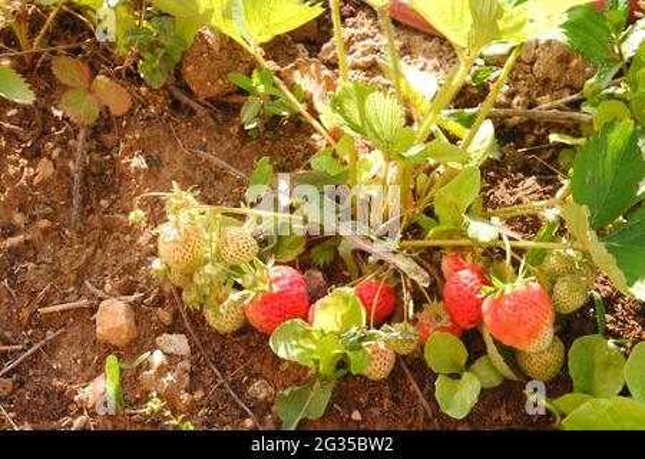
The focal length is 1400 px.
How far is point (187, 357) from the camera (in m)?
0.68
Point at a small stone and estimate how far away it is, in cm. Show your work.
Location: (116, 323)
Edge pixels: (108, 300), (122, 346)
Span in the image = sqrt((122 - 108)^2 + (346 - 300)^2) = 48 px
Actual span ≈ 2.4 cm
Depth = focal length * actual span / span in the image = 1400 * 2.4 / 48 = 70.0 cm
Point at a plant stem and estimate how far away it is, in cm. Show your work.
Location: (490, 244)
Edge pixels: (399, 244), (585, 248)
Span in the image = sqrt((585 - 399)^2 + (248 - 244)^2) = 186 px
Actual span ≈ 9.0 cm
Depth = focal length * actual span / span in the image = 1400 * 9.0 / 186 = 67.7 cm
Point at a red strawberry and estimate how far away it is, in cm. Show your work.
Location: (521, 317)
Edge pixels: (485, 301), (552, 332)
Span in the image = sqrt((552 - 485)^2 + (332 - 301)^2) = 74 px
Actual span ≈ 3.3 cm
Depth = focal length * actual span / span in the image = 1400 * 3.3 / 74 = 62.4 cm
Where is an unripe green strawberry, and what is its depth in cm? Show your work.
Location: (182, 245)
Edge pixels: (174, 221), (191, 271)
Span in the image = sqrt((191 - 174)^2 + (271 - 221)^2) = 53 px
Actual span ≈ 2.5 cm
Depth = focal length * actual span / span in the image = 1400 * 2.5 / 53 = 66.0 cm
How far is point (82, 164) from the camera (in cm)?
73.7
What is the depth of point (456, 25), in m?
0.61
